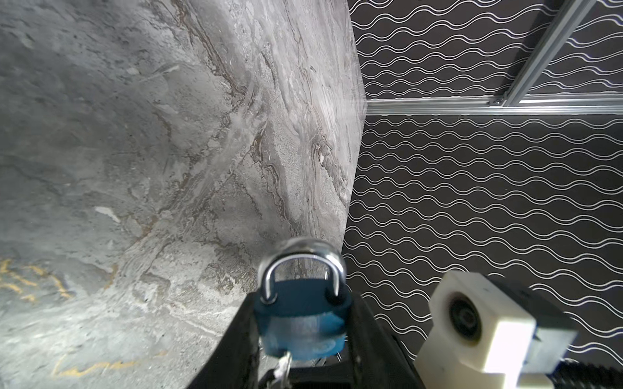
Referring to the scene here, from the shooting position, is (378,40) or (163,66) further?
(378,40)

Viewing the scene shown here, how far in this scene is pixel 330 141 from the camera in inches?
17.73

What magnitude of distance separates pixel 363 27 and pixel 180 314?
0.627 metres

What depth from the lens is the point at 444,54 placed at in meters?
0.554

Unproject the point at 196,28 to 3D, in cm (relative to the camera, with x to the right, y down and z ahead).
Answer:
(-8.1, -10.6, 16.0)

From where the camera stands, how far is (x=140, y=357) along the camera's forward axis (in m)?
0.150

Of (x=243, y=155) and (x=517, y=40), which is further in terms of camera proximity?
(x=517, y=40)

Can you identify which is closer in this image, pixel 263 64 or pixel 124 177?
pixel 124 177

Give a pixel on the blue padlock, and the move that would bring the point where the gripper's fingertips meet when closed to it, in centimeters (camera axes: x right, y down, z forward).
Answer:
(300, 326), offset (-0.1, -0.2, -1.6)

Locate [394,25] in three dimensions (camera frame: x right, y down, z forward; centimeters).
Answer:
(20.9, -34.6, 51.5)

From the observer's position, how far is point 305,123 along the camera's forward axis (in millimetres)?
336

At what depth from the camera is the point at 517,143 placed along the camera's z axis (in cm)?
59.7

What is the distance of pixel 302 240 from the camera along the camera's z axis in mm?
76

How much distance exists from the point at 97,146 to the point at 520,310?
21.8cm

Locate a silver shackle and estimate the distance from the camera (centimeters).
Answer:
[267, 281], 7.9 centimeters

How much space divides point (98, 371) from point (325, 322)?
0.151 m

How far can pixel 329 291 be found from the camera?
84mm

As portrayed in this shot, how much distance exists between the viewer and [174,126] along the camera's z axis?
15.4 cm

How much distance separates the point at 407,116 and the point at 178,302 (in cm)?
78.6
